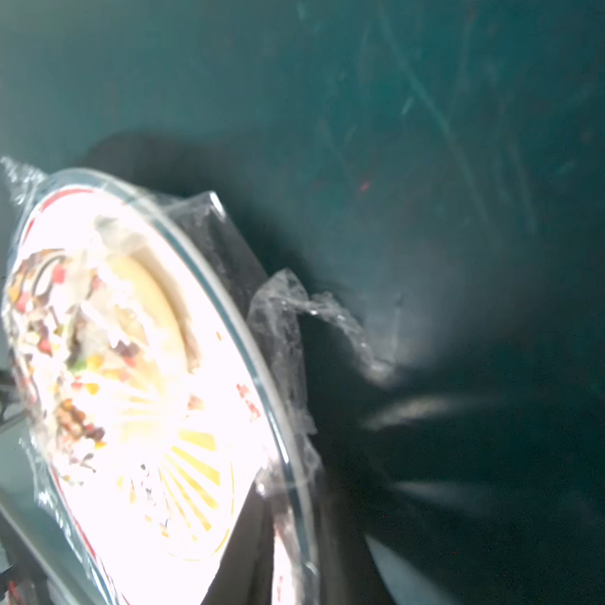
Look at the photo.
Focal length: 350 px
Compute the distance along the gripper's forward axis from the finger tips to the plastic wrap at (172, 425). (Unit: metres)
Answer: 0.020 m more.
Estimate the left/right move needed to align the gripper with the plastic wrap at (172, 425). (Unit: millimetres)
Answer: Looks like 39 mm to the left.
